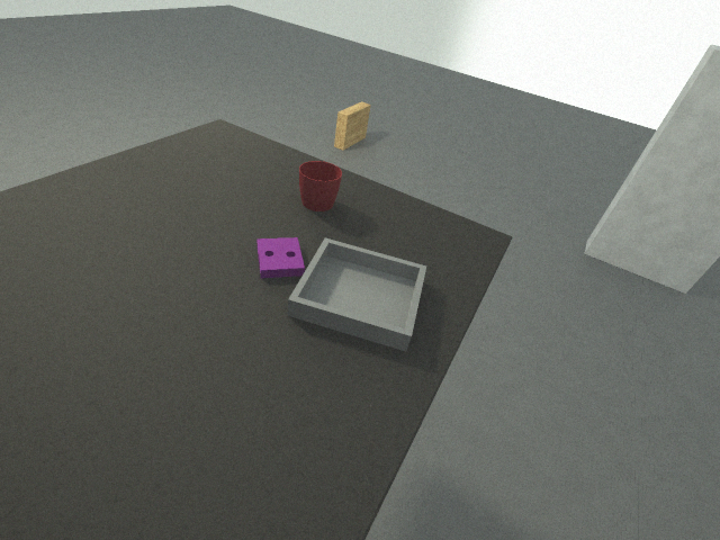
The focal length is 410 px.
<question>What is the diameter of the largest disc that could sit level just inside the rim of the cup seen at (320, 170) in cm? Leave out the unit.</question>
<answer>6.3</answer>
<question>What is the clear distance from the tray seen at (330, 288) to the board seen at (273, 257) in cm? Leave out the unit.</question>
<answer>0.7</answer>
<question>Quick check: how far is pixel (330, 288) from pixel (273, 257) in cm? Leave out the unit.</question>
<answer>8.4</answer>
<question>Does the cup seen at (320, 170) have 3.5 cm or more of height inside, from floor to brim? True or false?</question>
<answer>True.</answer>
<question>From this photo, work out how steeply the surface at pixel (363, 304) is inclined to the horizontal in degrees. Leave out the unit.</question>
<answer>0</answer>
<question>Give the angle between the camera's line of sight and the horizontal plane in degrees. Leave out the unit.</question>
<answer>40</answer>
